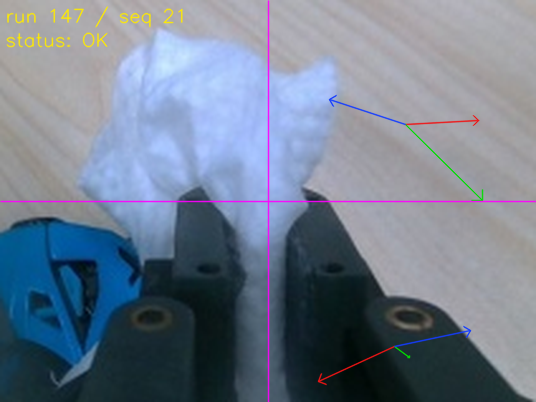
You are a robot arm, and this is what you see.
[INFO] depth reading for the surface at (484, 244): 13 cm.
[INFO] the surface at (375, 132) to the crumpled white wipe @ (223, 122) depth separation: 6 cm.
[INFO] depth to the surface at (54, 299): 10 cm.
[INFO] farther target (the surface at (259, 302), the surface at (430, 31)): The surface at (430, 31).
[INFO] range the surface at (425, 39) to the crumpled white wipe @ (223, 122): 9 cm.
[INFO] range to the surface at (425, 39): 16 cm.
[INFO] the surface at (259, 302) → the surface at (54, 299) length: 5 cm.
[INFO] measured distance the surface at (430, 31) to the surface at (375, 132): 4 cm.
